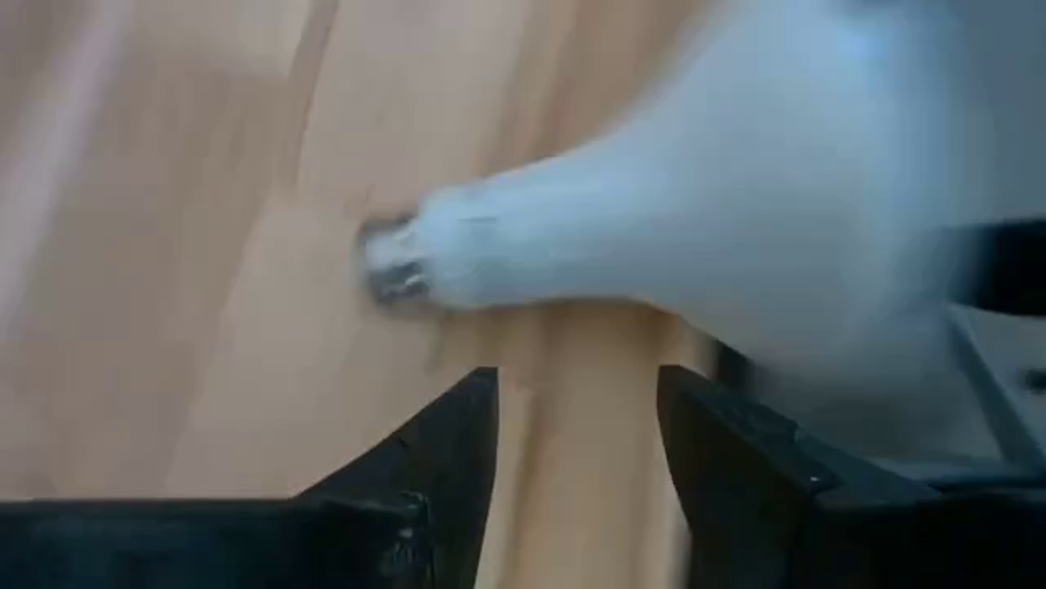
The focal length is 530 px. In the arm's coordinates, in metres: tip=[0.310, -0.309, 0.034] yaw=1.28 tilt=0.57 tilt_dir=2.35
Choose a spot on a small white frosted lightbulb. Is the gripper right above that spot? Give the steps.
Small white frosted lightbulb: at (718, 213)
Going straight down, the gripper lands at: (516, 388)
Error right in the picture: about 0.038 m
Error up in the picture: about 0.042 m
Picture right, in the arm's axes = (cos(yaw), sin(yaw)) = (cos(1.28), sin(1.28)) = (0.287, 0.958)
Picture up, in the arm's axes = (-sin(yaw), cos(yaw)) = (-0.958, 0.287)
Move = error right * picture right + error up * picture up = 0.038 * (0.287, 0.958) + 0.042 * (-0.958, 0.287) = (-0.029, 0.048) m
New position = tip + move = (0.310, -0.309) + (-0.029, 0.048) = (0.281, -0.261) m
Length of the move = sqrt((-0.029)^2 + 0.048^2) = 0.056 m
Lined up (within 0.02 m)? 0.056 >= 0.02, so no
